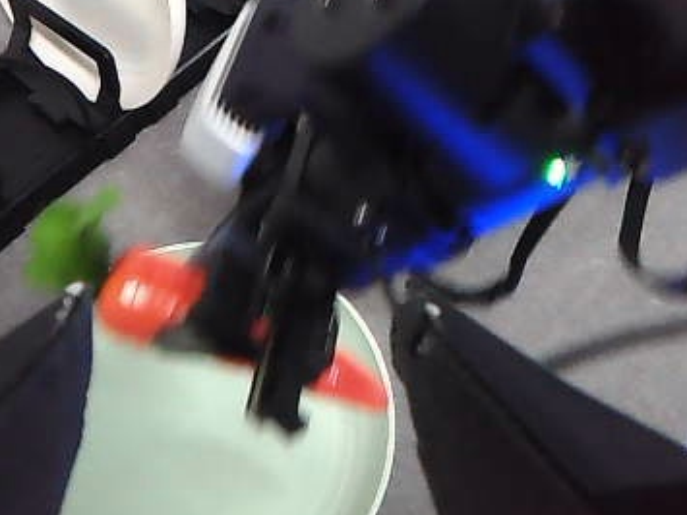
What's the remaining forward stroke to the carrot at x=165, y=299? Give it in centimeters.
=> ~13.6 cm
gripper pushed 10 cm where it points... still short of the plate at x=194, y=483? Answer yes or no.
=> Yes
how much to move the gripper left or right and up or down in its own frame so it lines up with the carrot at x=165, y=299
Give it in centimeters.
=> Left: 2.7 cm, down: 8.0 cm
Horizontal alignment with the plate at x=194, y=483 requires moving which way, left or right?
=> Left
